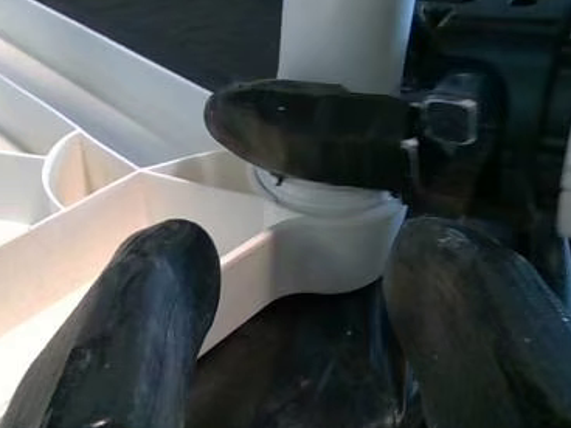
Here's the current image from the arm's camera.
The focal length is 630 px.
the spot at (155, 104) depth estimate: 25.3 centimeters
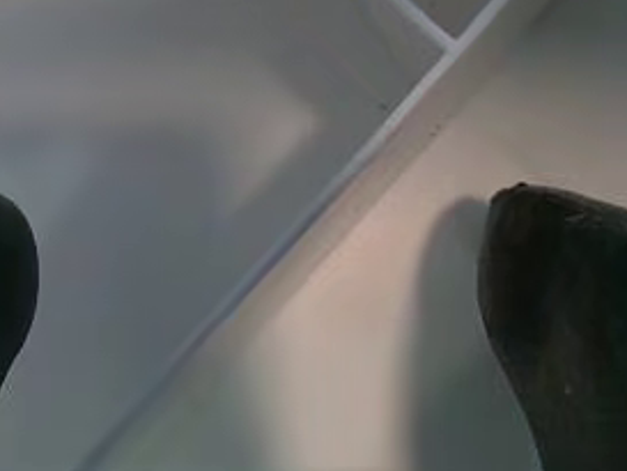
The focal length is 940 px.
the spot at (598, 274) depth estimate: 8.3 centimeters
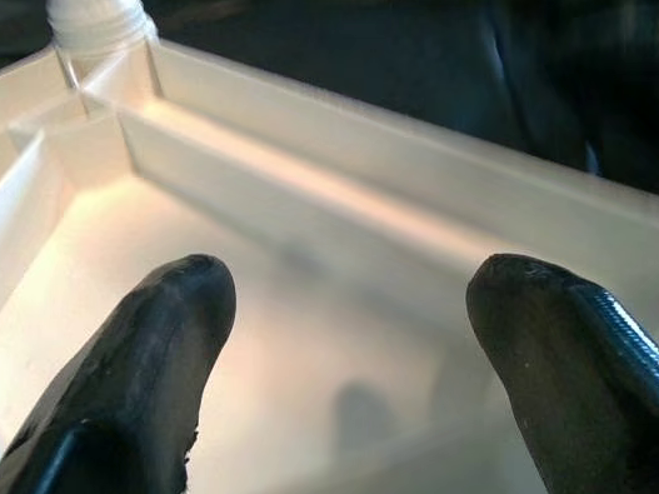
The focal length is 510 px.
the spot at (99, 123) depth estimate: 21.2 centimeters
